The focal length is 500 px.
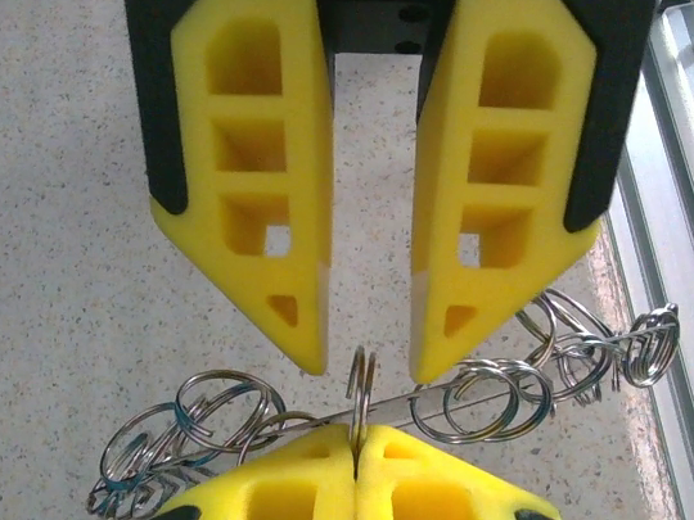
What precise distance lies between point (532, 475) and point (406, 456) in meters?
0.222

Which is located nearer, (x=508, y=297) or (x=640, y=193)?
(x=508, y=297)

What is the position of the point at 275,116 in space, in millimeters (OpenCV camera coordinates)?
(-10, -20, 70)

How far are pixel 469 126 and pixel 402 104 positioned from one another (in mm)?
274

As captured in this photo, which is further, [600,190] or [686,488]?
[686,488]

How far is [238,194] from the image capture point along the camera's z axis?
7.5 centimetres

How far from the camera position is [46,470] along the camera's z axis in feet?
1.035

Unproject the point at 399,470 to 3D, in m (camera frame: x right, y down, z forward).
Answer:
(0.008, 0.031, 0.072)

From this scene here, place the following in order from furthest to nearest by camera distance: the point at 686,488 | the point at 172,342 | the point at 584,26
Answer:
the point at 172,342
the point at 686,488
the point at 584,26

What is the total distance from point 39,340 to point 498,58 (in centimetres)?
36.4

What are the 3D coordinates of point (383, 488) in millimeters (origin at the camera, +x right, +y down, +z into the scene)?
(5, 31, 68)

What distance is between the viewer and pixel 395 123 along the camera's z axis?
32.7 cm

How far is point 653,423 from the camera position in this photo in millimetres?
258

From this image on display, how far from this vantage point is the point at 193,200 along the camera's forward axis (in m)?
0.074

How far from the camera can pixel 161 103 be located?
0.070m

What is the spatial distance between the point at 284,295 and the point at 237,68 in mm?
35

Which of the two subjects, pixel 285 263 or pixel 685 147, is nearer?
pixel 285 263

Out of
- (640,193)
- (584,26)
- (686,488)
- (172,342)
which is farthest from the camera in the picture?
(172,342)

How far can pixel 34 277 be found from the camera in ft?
1.153

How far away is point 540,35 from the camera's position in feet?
0.216

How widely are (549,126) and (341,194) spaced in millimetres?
257

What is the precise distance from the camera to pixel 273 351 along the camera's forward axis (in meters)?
0.307

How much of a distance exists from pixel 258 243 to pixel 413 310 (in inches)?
1.19
